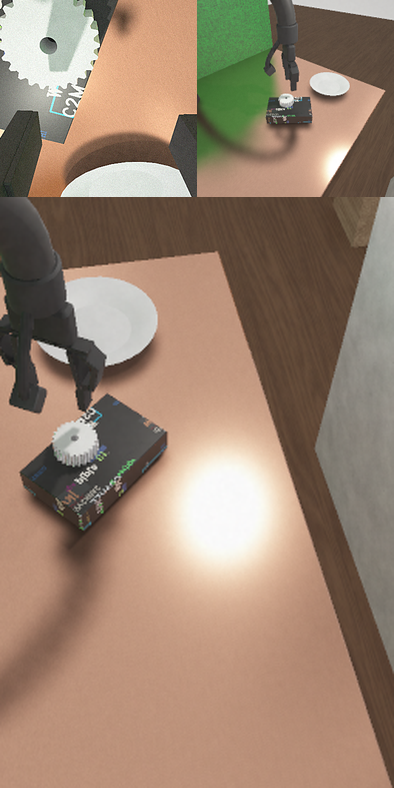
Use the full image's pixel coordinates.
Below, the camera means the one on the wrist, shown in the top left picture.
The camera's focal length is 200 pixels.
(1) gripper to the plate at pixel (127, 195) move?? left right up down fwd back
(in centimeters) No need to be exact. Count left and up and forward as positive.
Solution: (-5, -20, 10)
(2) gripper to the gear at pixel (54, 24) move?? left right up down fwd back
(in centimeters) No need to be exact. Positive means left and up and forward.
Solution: (3, 4, 3)
